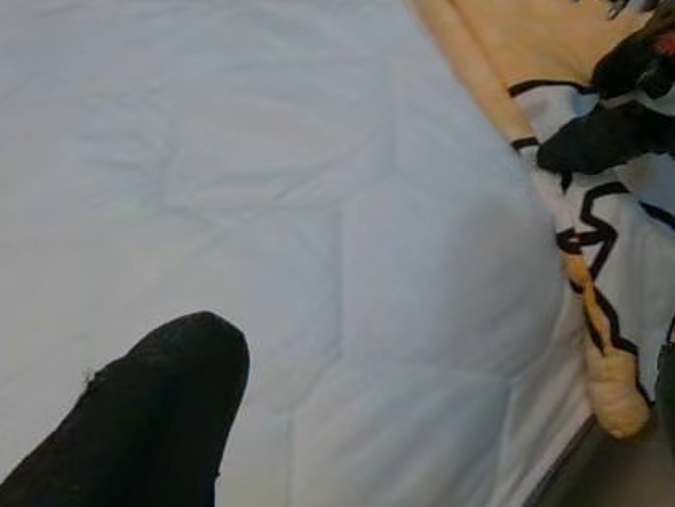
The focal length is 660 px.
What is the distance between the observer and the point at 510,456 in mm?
322

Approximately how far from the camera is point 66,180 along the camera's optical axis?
380 mm

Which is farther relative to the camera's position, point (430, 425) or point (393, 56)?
point (393, 56)

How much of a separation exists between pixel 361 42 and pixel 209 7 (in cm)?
11.6

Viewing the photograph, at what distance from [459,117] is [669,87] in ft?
0.38

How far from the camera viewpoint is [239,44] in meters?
0.43

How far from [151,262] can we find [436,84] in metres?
0.18

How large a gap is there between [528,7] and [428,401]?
22.9cm

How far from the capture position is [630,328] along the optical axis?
32.9 cm

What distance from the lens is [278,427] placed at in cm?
28.5

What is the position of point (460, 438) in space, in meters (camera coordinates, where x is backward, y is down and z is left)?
(-0.307, 0.089, -0.060)

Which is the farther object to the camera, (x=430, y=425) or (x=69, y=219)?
(x=69, y=219)

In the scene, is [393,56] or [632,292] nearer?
[632,292]

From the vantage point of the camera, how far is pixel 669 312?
35.2 centimetres

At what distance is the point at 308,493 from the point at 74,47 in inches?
13.21

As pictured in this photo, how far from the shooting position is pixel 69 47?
45.5 cm

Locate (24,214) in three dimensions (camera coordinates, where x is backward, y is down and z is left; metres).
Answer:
(-0.368, -0.020, 0.167)

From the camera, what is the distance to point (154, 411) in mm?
72

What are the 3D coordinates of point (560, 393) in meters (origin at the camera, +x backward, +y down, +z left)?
(-0.328, 0.073, -0.116)

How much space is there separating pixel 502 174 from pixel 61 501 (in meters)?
0.31

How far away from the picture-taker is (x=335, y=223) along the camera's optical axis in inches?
13.18
